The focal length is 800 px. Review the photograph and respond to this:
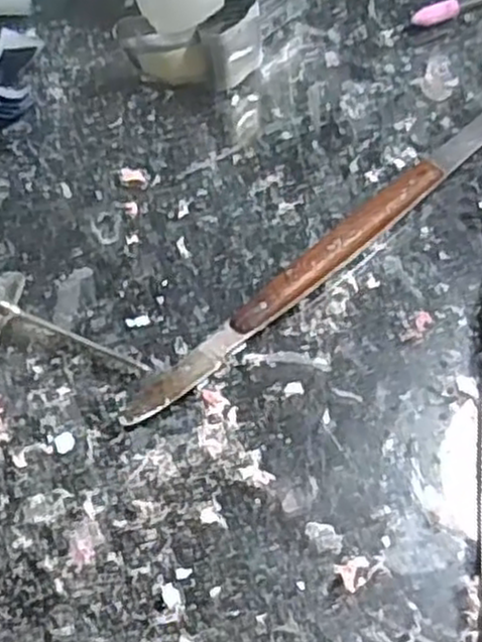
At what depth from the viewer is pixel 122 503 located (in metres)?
0.220

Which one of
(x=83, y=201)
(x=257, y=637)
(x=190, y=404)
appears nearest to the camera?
(x=257, y=637)

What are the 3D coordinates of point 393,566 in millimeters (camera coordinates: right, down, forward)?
(41, 67, 211)

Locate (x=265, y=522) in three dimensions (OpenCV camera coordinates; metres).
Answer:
(0.007, 0.056, 0.217)

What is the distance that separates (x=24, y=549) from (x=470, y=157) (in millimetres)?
184

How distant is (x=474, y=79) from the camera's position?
0.916 feet

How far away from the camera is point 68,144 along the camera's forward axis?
0.891 feet

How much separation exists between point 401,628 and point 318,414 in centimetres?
6.2

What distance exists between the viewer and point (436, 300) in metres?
0.244

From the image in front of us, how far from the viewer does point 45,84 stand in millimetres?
282

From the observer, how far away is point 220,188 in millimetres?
262

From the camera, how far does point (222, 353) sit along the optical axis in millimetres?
233

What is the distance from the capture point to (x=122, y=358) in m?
0.238

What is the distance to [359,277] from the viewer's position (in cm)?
24.6

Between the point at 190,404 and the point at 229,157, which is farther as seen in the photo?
the point at 229,157

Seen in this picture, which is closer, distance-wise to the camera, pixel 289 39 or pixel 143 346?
pixel 143 346

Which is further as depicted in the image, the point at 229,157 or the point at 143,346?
the point at 229,157

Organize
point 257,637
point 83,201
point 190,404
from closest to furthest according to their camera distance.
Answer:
point 257,637, point 190,404, point 83,201

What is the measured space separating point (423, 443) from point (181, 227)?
10.2cm

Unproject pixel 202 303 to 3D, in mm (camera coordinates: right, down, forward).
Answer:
(-12, -5, 246)

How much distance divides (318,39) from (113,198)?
94 mm

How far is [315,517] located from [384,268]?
8.1 centimetres
